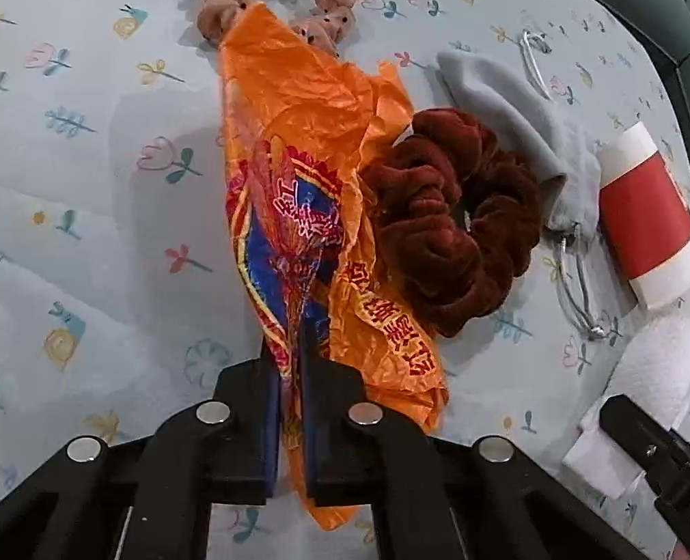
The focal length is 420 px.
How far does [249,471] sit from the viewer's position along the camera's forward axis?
0.069 m

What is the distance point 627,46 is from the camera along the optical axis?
0.266 metres

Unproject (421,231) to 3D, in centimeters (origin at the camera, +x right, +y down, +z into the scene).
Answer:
(2.3, -1.4, 12.3)

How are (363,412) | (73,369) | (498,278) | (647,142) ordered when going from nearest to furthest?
1. (363,412)
2. (73,369)
3. (498,278)
4. (647,142)

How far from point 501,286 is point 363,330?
0.181ft

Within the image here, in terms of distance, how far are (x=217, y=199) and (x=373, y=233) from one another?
2.24 inches

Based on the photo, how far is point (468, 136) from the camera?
13.6 centimetres

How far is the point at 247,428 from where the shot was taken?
7.9 centimetres

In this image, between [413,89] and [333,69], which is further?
[413,89]

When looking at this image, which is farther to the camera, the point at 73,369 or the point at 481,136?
the point at 481,136

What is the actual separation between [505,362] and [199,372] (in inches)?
4.64

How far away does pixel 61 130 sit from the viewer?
4.95 inches

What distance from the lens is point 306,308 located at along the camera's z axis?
0.376ft

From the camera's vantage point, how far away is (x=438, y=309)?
131 millimetres

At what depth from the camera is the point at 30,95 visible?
0.123 meters

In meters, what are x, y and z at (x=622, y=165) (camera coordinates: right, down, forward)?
(0.143, -0.051, 0.174)

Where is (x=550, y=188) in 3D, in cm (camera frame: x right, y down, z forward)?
(9.0, -3.6, 16.3)

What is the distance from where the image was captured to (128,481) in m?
0.062

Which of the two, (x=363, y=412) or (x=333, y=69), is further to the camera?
(x=333, y=69)

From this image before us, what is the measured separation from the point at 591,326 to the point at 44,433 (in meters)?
0.230

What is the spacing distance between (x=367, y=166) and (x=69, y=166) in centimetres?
10.7

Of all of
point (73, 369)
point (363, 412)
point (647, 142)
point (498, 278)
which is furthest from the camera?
point (647, 142)

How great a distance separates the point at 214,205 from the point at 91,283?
51mm
